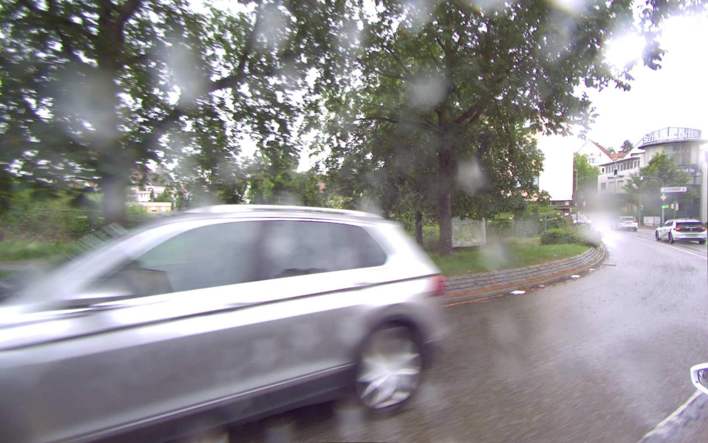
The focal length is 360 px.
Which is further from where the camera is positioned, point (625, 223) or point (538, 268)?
point (625, 223)

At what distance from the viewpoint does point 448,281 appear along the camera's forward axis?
332cm

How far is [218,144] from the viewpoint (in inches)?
437

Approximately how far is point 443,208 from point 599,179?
83549mm

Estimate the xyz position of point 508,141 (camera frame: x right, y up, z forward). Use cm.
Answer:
(570, 298, 1366)

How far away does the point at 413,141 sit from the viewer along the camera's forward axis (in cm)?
1089

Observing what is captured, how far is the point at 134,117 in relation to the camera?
7.67 meters

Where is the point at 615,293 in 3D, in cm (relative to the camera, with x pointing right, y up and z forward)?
(602, -155, 842)

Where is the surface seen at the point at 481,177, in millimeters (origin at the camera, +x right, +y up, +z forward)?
(4394, 1566, 12797)

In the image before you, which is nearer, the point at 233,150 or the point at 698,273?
the point at 233,150

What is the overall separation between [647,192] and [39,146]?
240 ft

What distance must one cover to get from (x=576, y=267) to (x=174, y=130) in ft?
42.7

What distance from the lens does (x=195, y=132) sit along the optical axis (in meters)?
11.2

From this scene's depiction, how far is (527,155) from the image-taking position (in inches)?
545

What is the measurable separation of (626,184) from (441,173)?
6377cm

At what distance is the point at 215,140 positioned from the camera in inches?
447

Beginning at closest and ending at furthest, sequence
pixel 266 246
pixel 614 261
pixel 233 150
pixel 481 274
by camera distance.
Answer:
pixel 266 246 < pixel 481 274 < pixel 233 150 < pixel 614 261

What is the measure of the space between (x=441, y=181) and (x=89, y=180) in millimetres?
9229

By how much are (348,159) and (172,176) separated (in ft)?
19.4

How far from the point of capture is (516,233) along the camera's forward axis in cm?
2572

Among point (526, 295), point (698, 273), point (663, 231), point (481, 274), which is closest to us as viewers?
point (526, 295)

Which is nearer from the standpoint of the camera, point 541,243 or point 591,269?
point 591,269

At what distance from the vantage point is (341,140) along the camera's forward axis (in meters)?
9.36
